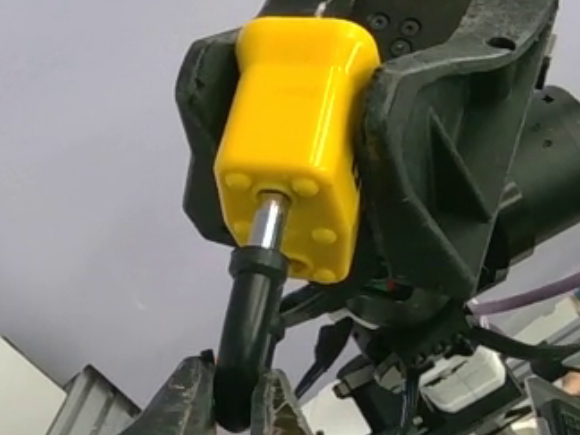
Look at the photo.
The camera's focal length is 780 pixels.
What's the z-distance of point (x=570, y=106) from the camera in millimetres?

309 millimetres

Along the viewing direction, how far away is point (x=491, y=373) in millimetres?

565 millimetres

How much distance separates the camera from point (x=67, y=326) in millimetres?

839 millimetres

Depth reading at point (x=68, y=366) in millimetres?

860 millimetres

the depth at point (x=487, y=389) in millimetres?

575 millimetres

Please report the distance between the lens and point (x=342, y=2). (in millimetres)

236 millimetres

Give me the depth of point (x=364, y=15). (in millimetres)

248 millimetres

